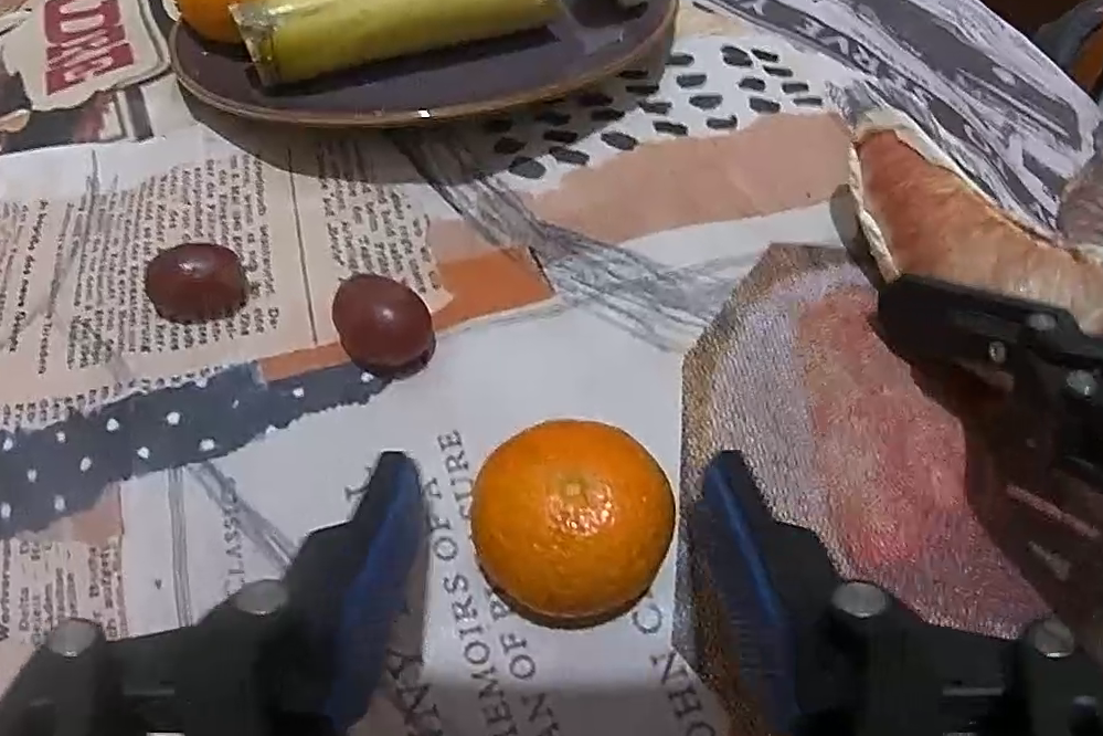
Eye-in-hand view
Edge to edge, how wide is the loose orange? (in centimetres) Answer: 3.6 centimeters
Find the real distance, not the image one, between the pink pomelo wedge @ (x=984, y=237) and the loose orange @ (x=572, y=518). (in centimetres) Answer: 12.8 centimeters
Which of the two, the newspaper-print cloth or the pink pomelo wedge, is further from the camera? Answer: the newspaper-print cloth
